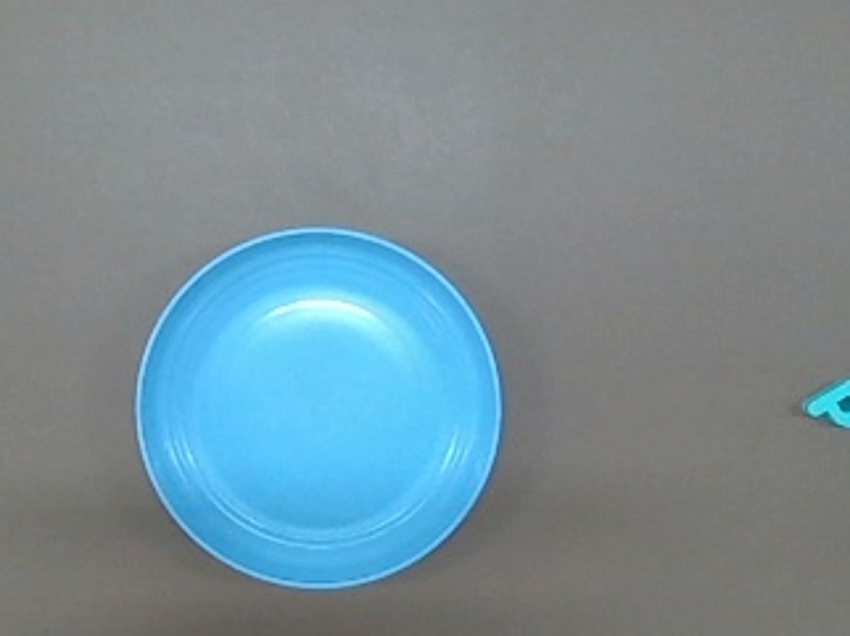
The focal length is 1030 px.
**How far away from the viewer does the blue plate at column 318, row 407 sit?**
57.3 cm

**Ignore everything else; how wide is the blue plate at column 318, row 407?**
19.8 cm

